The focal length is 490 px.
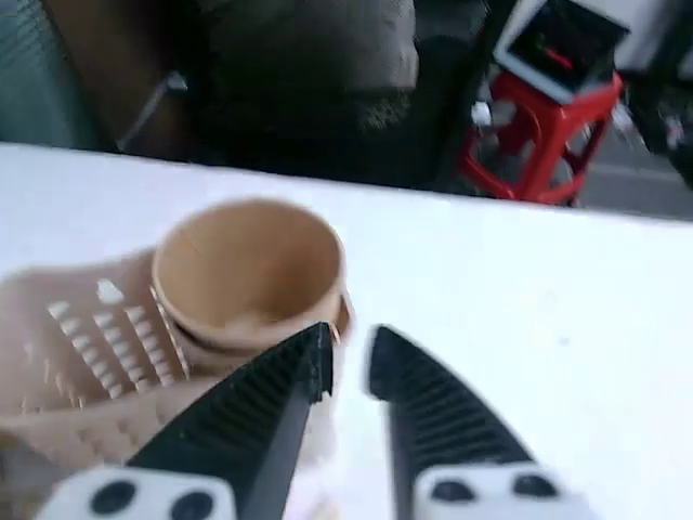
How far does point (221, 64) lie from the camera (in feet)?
2.10

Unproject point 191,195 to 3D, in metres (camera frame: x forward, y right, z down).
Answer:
(0.469, -0.142, -0.054)

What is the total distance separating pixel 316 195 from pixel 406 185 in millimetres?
315

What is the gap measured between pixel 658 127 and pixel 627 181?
0.19 meters

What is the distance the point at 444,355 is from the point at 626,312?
16.5 cm

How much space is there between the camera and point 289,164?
2.374 ft

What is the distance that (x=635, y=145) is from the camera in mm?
1598

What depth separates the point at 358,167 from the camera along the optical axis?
724mm

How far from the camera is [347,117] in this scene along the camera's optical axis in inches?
26.21

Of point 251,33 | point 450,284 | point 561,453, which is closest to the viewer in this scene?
point 561,453

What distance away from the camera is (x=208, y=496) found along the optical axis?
74mm

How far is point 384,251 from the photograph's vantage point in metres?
0.44

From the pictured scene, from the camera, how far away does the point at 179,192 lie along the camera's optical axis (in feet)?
1.54

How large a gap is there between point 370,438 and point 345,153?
458 millimetres

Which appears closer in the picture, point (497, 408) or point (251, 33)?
point (497, 408)

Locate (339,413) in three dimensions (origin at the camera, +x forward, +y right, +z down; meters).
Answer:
(0.342, -0.001, 0.112)

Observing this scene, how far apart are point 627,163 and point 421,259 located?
4.685ft

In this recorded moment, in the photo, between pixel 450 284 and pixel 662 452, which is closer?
pixel 662 452

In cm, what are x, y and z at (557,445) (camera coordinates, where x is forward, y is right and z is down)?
(33.9, 14.8, 13.2)

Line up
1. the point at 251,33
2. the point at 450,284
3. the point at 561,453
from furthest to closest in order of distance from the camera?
1. the point at 251,33
2. the point at 450,284
3. the point at 561,453

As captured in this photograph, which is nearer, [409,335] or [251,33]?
[409,335]

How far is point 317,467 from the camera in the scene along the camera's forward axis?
12.58 inches

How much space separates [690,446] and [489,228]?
0.23 meters
